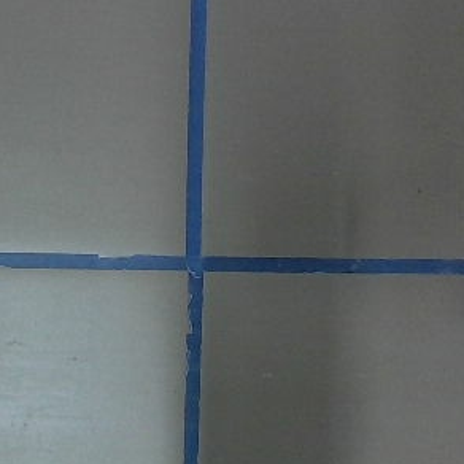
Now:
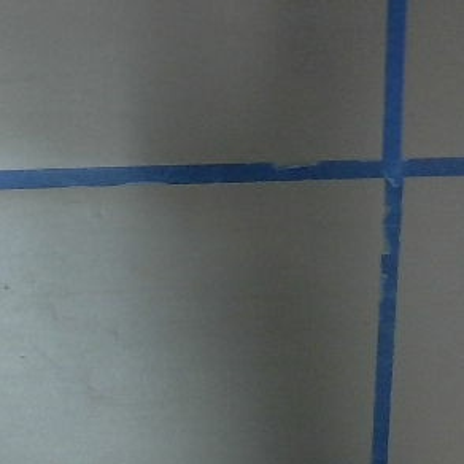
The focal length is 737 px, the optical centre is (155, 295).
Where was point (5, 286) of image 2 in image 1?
out of view
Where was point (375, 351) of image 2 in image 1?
[184, 417]
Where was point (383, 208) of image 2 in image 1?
[187, 296]
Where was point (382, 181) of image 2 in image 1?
[185, 273]
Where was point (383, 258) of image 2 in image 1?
[188, 337]
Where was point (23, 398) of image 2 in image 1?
out of view
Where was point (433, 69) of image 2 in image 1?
[222, 188]
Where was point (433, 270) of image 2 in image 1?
[230, 350]
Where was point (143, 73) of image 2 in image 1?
out of view
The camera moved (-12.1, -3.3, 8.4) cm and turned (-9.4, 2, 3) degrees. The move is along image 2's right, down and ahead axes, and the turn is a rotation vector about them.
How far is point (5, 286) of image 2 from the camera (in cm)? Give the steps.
Match in image 1: out of view, so can't triangulate
Depth: about 39.9 cm
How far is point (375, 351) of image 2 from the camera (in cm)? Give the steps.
Match in image 1: (184, 417)
Lens distortion: small
Corrected for the turn = (184, 417) rotated by (9.4, -2, -3) degrees = (161, 294)
Disparity in x = 161 - 375 = -214 px
Pixels from centre = 161 - 155 = 6 px
Depth = (focal length * move right - pixels from centre * move ahead) / disparity = (737 * (-12.1) - 6 * 8.4) / (-214) = (-8917.7 - 50.4) / (-214) = -8968.1 / (-214) = 41.9 cm
